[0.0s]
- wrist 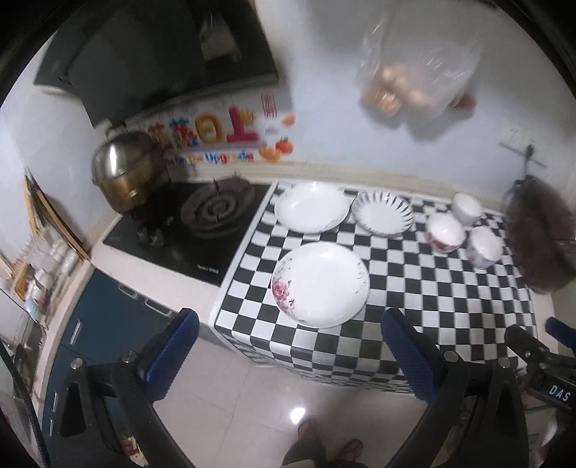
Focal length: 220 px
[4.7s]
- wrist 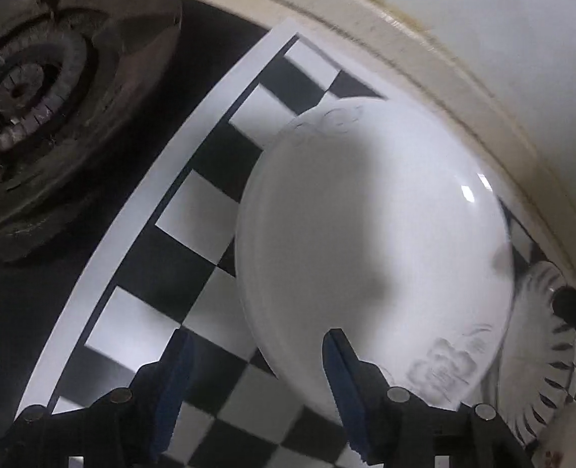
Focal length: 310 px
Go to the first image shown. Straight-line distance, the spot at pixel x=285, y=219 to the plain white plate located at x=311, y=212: 7.9 cm.
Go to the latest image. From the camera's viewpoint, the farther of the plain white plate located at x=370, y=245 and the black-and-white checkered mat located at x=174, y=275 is the plain white plate.
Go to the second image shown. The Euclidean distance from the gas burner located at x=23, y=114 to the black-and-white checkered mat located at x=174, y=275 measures 17.1 cm.
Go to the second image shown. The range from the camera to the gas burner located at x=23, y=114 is 15.1 cm.
